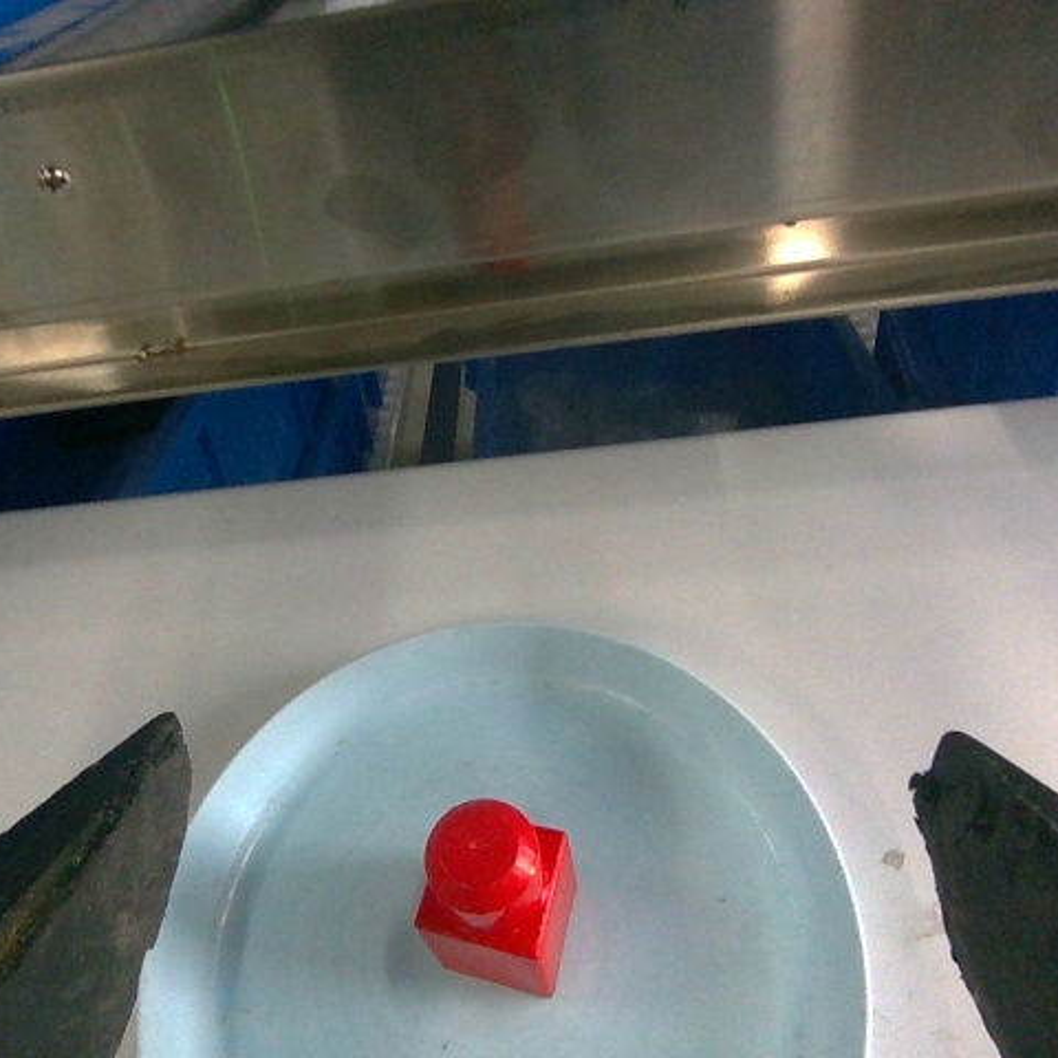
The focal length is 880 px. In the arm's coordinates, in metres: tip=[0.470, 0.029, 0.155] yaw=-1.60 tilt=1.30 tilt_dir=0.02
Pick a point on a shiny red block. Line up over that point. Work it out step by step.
Shiny red block: at (497, 895)
Where the gripper would land: below the picture
Gap right in the picture ≈ -0.022 m
Gap up in the picture ≈ 0.023 m
Picture right, in the arm's axes = (cos(yaw), sin(yaw)) = (cos(-1.60), sin(-1.60)) = (-0.029, -1.000)
Picture up, in the arm's axes = (-sin(yaw), cos(yaw)) = (1.000, -0.029)
Move = gap right · picture right + gap up · picture up = -0.022 · (-0.029, -1.000) + 0.023 · (1.000, -0.029) = (0.024, 0.021) m
Target = tip + move = (0.470, 0.029) + (0.024, 0.021) = (0.494, 0.050) m
Length of the move = √(0.024² + 0.021²) = 0.032 m
Lined up already (within 0.02 m)? 0.032 ≥ 0.02, so no
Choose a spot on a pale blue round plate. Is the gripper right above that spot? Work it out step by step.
Pale blue round plate: at (724, 772)
Where the gripper would land: below the picture
Gap right in the picture ≈ 0.037 m
Gap up in the picture ≈ 0.075 m
Picture right, in the arm's axes = (cos(yaw), sin(yaw)) = (cos(-1.60), sin(-1.60)) = (-0.029, -1.000)
Picture up, in the arm's axes = (-sin(yaw), cos(yaw)) = (1.000, -0.029)
Move = gap right · picture right + gap up · picture up = 0.037 · (-0.029, -1.000) + 0.075 · (1.000, -0.029) = (0.074, -0.039) m
Target = tip + move = (0.470, 0.029) + (0.074, -0.039) = (0.544, -0.010) m
Length of the move = √(0.074² + (-0.039)²) = 0.084 m
Lined up (within 0.02 m)? 0.084 ≥ 0.02, so no
